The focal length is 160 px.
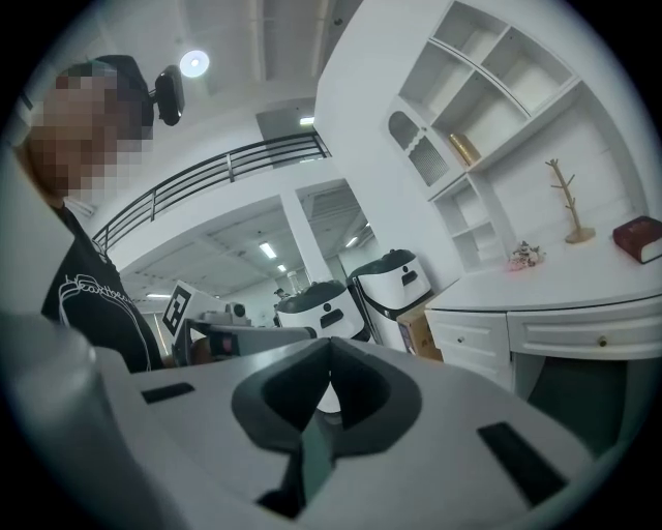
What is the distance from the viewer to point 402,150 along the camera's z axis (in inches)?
32.51

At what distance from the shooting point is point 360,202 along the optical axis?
2044 mm

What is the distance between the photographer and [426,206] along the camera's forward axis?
3.705 feet

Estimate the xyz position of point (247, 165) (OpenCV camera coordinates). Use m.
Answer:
(-1.369, -1.616, 2.147)

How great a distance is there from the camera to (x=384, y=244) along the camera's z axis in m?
1.882

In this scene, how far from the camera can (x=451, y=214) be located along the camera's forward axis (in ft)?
2.700

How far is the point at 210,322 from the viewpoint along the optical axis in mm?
139

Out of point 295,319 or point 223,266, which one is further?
point 223,266

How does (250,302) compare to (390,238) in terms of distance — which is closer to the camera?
(390,238)

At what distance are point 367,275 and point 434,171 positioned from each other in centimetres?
84.8

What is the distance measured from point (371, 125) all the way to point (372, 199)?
80.7 centimetres

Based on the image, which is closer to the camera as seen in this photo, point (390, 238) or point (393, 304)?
point (393, 304)

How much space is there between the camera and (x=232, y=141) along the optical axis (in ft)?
7.107

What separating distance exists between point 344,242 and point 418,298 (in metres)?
4.989

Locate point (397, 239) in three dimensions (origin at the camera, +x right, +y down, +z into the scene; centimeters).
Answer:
(72.6, -26.2, 162.6)

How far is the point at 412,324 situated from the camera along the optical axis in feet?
2.524

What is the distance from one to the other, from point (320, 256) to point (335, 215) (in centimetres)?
222.2

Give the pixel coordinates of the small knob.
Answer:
(601, 340)
